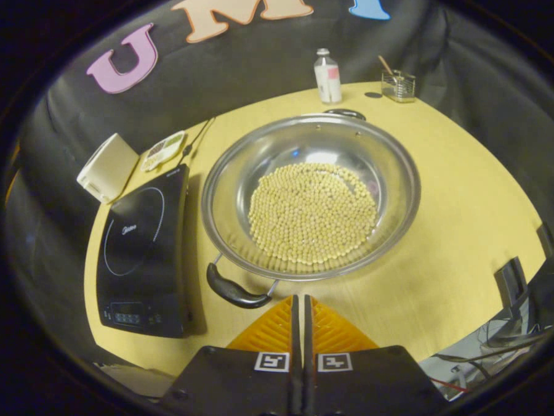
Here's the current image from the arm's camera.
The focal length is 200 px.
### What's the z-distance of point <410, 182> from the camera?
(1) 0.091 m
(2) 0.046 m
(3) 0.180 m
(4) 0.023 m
(3) 0.180 m

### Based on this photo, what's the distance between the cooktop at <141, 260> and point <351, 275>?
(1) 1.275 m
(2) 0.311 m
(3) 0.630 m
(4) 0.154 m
(2) 0.311 m

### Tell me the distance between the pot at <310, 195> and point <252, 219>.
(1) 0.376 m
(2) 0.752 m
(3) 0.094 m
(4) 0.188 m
(3) 0.094 m

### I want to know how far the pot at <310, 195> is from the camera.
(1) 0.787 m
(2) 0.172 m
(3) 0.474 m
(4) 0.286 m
(4) 0.286 m

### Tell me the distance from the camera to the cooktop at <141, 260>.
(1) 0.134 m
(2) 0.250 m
(2) 0.250 m

